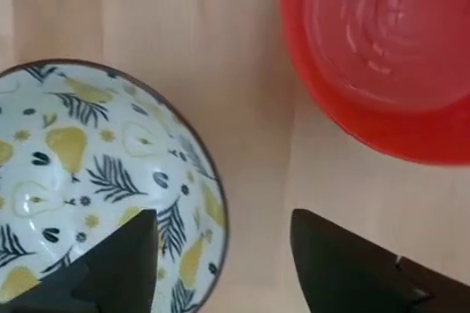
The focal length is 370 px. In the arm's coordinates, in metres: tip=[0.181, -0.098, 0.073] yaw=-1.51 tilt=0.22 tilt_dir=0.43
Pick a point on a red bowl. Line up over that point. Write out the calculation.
Red bowl: pixel (419, 34)
Going straight down, the gripper lands at: (220, 208)
Gap right in the picture ≈ 0.083 m
Gap up in the picture ≈ 0.067 m
Picture right, in the arm's axes = (cos(yaw), sin(yaw)) = (cos(-1.51), sin(-1.51)) = (0.061, -0.998)
Picture up, in the arm's axes = (-sin(yaw), cos(yaw)) = (0.998, 0.061)
Move = gap right × picture right + gap up × picture up = 0.083 × (0.061, -0.998) + 0.067 × (0.998, 0.061) = (0.072, -0.079) m
Goal = tip + move = (0.181, -0.098) + (0.072, -0.079) = (0.253, -0.177) m
Length of the move = √(0.072² + (-0.079)²) = 0.107 m
Lined up to begin with (within 0.02 m)? 0.107 ≥ 0.02, so no
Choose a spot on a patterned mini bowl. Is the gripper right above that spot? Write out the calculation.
Patterned mini bowl: pixel (71, 151)
Going straight down, the gripper lands at: (220, 208)
Gap right in the picture ≈ -0.071 m
Gap up in the picture ≈ 0.016 m
Picture right, in the arm's axes = (cos(yaw), sin(yaw)) = (cos(-1.51), sin(-1.51)) = (0.061, -0.998)
Picture up, in the arm's axes = (-sin(yaw), cos(yaw)) = (0.998, 0.061)
Move = gap right × picture right + gap up × picture up = -0.071 × (0.061, -0.998) + 0.016 × (0.998, 0.061) = (0.012, 0.072) m
Goal = tip + move = (0.181, -0.098) + (0.012, 0.072) = (0.193, -0.026) m
Length of the move = √(0.012² + 0.072²) = 0.073 m
Lined up (within 0.02 m)? 0.073 ≥ 0.02, so no
